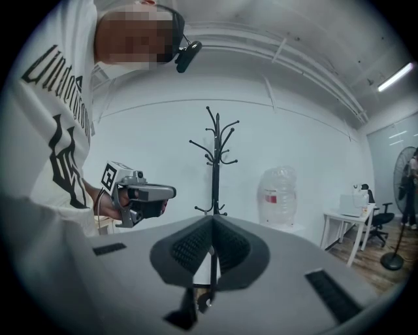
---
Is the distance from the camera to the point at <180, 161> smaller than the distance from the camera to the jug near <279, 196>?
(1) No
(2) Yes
1

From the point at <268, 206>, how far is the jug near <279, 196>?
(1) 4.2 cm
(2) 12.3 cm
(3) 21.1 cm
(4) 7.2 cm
2

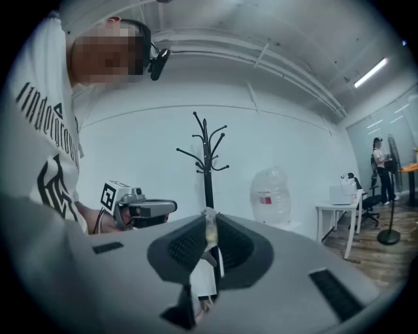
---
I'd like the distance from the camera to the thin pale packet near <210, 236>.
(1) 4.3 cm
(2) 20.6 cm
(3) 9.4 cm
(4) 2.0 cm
3

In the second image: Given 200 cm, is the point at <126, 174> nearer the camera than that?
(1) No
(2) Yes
2

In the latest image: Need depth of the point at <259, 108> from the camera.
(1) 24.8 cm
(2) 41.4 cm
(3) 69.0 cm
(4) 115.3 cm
4

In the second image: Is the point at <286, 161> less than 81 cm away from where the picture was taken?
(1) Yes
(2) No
2

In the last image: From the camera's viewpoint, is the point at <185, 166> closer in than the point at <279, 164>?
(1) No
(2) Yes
2

